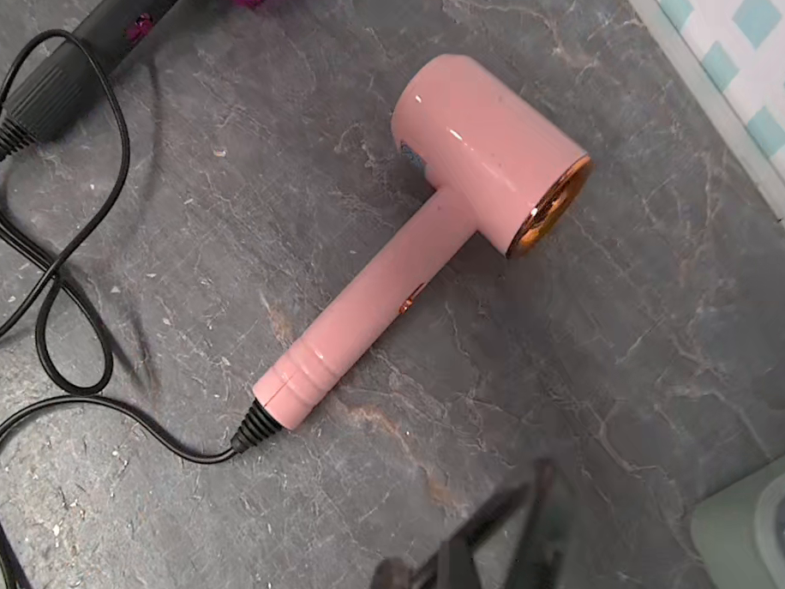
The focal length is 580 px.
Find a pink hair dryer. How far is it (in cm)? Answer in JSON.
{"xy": [505, 171], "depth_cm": 32.6}
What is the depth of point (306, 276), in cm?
38.1
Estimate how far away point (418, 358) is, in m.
0.363
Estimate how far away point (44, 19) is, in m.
0.450
